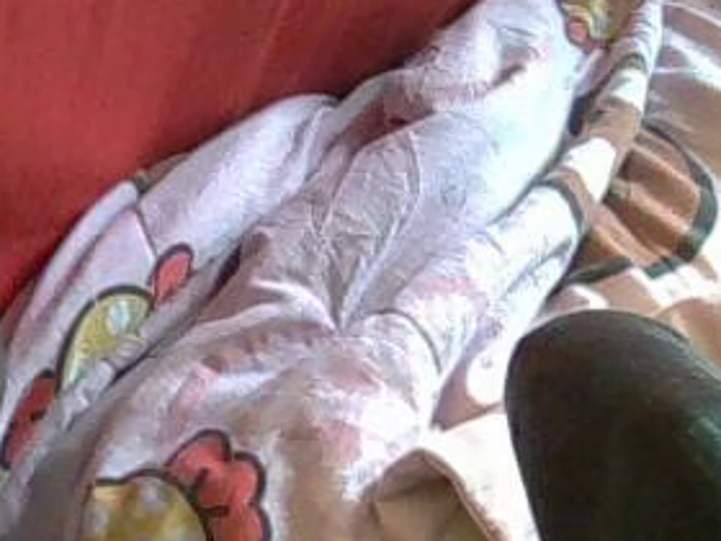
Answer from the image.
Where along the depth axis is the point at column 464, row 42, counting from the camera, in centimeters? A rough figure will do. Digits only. 61
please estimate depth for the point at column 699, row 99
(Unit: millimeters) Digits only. 671
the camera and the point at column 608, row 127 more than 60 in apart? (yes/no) No
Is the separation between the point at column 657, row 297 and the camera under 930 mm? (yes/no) Yes
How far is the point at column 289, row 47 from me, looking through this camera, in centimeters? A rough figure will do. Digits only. 56
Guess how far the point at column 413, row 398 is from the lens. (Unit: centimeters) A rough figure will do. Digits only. 44
